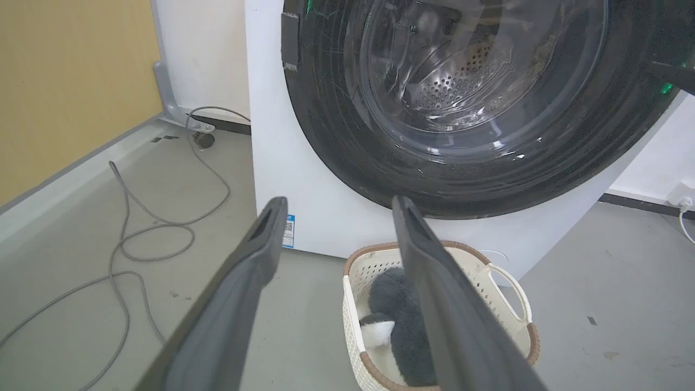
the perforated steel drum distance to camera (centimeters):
40.4
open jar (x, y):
Open jar not visible.
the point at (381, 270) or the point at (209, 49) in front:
point at (381, 270)
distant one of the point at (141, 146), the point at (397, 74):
point at (141, 146)
